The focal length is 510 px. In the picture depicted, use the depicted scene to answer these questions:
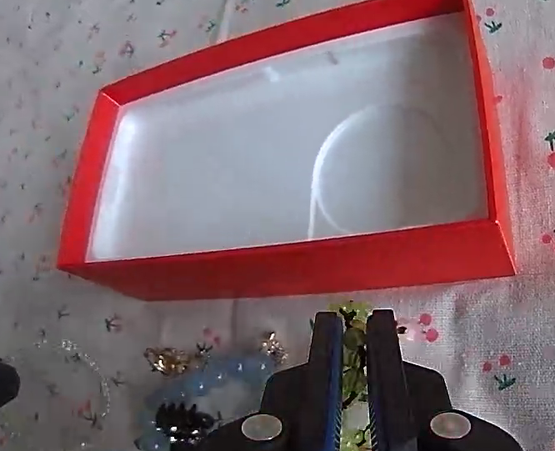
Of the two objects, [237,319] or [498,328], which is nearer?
[498,328]

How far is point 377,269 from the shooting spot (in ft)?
0.548

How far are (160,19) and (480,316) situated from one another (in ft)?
0.899

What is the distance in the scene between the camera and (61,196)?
0.312 m

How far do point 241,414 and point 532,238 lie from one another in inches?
5.31

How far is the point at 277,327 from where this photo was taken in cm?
21.0

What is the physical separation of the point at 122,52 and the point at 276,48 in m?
0.176

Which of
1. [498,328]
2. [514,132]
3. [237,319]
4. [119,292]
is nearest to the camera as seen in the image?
[498,328]

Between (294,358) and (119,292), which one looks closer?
(294,358)

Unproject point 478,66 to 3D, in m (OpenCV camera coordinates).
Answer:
(0.060, -0.048, 0.141)

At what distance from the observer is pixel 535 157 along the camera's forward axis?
17.5cm

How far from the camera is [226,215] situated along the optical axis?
198 millimetres

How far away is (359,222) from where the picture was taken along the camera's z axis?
16.9cm

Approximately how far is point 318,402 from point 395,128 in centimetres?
11.7

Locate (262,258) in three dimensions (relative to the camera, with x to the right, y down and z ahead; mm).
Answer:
(-5, 10, 163)

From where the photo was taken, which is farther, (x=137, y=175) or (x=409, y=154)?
(x=137, y=175)

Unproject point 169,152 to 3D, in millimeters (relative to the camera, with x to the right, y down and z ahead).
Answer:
(-49, -32, 226)

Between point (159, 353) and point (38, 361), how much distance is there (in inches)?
3.97

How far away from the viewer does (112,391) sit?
0.242 meters

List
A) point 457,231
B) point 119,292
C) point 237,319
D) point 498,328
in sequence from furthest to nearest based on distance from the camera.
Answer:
point 119,292 → point 237,319 → point 498,328 → point 457,231

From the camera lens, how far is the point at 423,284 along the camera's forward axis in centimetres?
18.2

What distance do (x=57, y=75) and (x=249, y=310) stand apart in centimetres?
27.6

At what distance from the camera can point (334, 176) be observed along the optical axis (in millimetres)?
181
